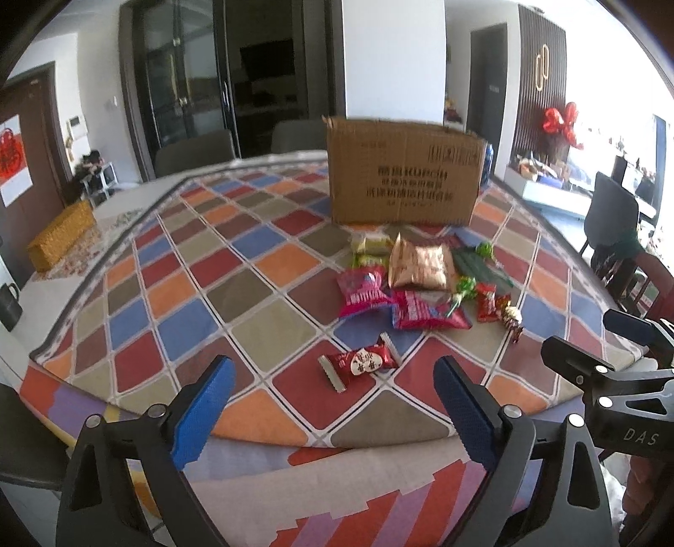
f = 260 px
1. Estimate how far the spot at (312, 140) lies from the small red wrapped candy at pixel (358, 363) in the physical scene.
About 78.3 cm apart.
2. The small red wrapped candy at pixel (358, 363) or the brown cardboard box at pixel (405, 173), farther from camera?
It would be the brown cardboard box.
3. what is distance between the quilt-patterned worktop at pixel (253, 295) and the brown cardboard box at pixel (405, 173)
It comes to 25.4 cm.
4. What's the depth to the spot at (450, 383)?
Depth: 9.2 cm.
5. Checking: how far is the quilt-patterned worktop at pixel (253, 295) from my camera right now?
Estimated at 28.7 cm.
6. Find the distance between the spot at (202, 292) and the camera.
About 29.3 cm.
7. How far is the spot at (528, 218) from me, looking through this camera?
It's roughly 42.2 cm from the lens.
